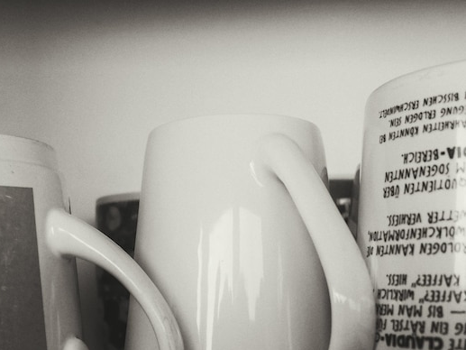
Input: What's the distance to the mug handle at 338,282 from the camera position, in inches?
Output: It's roughly 10.7 in from the lens.
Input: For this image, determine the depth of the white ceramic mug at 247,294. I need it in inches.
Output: Approximately 11.6 in.
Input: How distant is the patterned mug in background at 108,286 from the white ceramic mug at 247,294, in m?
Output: My estimate is 0.093 m.
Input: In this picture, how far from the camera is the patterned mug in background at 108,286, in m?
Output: Estimated at 0.374 m.
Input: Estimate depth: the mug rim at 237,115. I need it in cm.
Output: The camera is 29.9 cm from the mug rim at 237,115.
